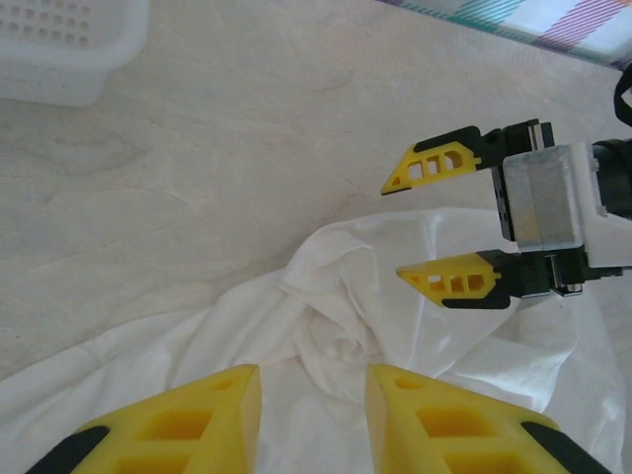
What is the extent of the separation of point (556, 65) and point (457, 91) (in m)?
0.24

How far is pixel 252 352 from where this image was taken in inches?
11.21

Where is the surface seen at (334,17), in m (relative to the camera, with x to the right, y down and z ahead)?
(0.028, -0.258, 0.450)

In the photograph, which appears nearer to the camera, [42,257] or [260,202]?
[42,257]

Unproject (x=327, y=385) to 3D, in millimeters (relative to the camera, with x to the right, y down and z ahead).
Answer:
(14, 120, 316)

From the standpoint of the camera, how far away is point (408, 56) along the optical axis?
1.574 ft

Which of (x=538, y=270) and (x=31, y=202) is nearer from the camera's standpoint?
(x=538, y=270)

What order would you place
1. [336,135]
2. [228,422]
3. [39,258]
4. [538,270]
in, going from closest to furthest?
[228,422], [538,270], [39,258], [336,135]

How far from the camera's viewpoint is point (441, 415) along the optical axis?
0.07 m

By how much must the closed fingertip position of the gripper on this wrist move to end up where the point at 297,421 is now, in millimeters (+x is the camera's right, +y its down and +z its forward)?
(-11, 110, 214)

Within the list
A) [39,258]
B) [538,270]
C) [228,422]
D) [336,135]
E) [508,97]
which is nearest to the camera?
[228,422]

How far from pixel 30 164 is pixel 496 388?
43.1 centimetres

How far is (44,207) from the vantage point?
0.28 metres

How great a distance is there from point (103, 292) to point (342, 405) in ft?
0.68

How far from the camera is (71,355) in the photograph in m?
0.26

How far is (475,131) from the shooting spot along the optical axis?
0.711 ft

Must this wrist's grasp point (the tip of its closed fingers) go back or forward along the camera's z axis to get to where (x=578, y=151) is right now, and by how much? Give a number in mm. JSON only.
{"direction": "forward", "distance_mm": 67}

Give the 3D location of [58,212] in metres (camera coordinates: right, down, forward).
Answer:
(-0.186, -0.019, 0.284)

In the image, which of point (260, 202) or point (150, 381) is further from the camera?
point (260, 202)

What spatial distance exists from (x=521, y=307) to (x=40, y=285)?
16.92 inches

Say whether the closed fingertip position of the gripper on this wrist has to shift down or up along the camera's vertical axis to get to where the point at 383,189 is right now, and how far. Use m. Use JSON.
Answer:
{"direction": "up", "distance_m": 0.067}

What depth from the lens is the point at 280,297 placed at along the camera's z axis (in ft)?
0.99

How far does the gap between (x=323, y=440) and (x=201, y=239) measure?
0.624 feet

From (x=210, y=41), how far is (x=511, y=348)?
1.348 ft

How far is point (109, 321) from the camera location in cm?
27.7

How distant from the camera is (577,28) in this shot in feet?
2.00

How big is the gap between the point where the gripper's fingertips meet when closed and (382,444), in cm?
2.2
